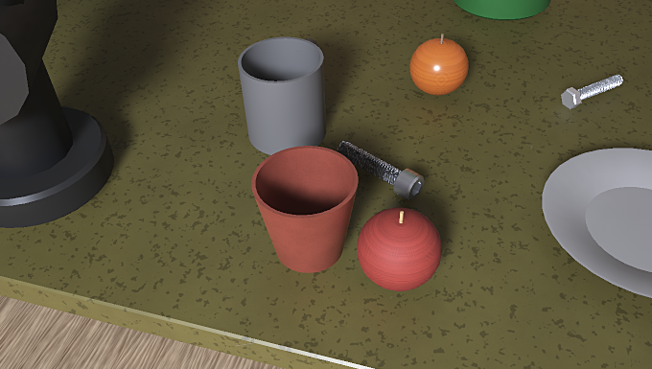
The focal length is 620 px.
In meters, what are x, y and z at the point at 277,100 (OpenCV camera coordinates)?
(-0.044, -0.076, 0.560)

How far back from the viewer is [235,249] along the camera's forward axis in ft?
1.70

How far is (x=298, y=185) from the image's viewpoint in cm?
51.3

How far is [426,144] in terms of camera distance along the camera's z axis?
0.61 m

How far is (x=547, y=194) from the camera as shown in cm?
53.3

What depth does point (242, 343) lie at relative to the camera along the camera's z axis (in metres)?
0.46

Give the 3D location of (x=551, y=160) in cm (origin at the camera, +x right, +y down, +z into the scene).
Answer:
(21.1, -2.2, 58.9)

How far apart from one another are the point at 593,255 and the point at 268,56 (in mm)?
344

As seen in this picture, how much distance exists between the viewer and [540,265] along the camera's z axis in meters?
0.50

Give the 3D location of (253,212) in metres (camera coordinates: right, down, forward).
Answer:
(-0.064, 0.025, 0.551)

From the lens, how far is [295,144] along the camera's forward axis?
0.60 metres

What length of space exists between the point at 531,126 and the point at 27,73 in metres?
0.46

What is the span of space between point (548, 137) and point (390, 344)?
28.7cm

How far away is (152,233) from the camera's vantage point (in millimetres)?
536

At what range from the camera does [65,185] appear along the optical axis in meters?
0.54
